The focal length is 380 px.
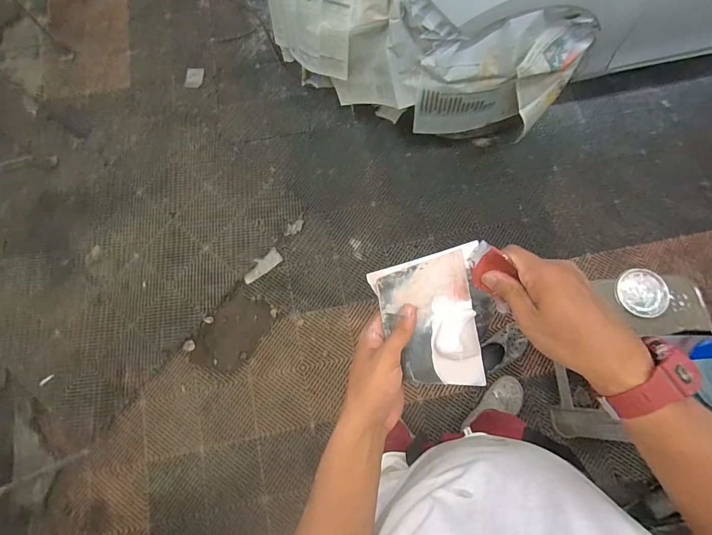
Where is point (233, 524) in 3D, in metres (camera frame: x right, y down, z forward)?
(-0.418, 0.873, 1.278)

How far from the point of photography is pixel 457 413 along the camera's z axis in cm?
138.8

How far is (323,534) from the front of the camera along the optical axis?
33.9cm

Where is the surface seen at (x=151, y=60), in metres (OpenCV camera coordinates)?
(-0.992, -1.004, 1.822)

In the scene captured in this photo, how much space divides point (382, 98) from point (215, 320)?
41.84 inches

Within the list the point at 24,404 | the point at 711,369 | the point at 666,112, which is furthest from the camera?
the point at 666,112

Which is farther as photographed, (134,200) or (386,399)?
(134,200)

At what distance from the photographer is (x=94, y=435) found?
1355 millimetres

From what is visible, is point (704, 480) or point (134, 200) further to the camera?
point (134, 200)

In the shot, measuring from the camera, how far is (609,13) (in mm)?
1135

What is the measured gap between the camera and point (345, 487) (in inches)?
13.86

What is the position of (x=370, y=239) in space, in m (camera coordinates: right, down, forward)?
(0.061, -0.116, 1.568)

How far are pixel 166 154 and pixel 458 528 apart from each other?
1761 mm

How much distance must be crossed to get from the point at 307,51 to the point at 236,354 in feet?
3.745

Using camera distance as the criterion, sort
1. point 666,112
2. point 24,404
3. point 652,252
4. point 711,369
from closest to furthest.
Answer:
1. point 711,369
2. point 24,404
3. point 652,252
4. point 666,112

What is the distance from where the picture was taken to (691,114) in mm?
1633

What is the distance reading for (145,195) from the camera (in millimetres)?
1578

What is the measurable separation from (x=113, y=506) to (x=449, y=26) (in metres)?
1.916

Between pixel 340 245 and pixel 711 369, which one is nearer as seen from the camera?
pixel 711 369

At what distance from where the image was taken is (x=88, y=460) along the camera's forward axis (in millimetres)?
1330

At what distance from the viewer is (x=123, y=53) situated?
1.825 metres

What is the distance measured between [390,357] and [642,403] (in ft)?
0.685

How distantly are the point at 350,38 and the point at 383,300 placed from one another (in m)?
1.172
